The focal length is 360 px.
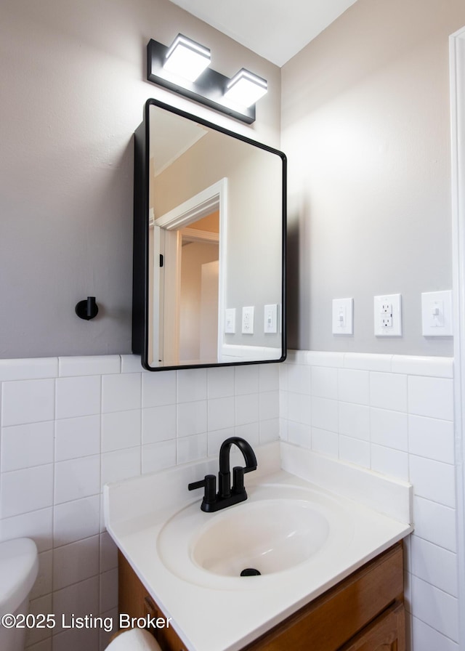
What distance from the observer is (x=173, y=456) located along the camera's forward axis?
112 cm

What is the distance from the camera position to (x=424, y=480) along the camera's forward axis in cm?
97

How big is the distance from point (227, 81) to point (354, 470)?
142 centimetres

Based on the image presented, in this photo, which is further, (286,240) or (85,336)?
(286,240)

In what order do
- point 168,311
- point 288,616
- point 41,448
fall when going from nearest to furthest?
point 288,616 < point 41,448 < point 168,311

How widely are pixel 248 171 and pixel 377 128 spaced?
43 cm

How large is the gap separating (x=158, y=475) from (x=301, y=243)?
947 millimetres

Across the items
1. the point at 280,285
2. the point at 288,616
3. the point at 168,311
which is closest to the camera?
the point at 288,616

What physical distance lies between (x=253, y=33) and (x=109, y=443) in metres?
1.49

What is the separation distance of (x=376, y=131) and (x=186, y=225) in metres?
0.66

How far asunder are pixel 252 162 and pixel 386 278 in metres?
0.64

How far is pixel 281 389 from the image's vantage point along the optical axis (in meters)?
1.42

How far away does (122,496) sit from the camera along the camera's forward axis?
1.00 meters

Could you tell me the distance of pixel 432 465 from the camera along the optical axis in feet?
3.12

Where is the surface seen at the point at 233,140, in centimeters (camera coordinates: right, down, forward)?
(0, -64, 123)

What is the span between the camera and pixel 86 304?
3.20 feet

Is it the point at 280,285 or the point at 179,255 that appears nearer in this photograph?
the point at 179,255

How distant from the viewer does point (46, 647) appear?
90 centimetres

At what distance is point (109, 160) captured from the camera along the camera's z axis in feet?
3.43

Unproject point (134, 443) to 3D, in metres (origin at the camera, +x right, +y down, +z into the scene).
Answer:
(-0.29, 0.35, 1.05)

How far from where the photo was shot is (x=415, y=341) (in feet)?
3.27

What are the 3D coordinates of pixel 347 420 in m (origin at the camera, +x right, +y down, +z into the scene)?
(0.38, 0.31, 1.17)

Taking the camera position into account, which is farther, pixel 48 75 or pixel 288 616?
pixel 48 75
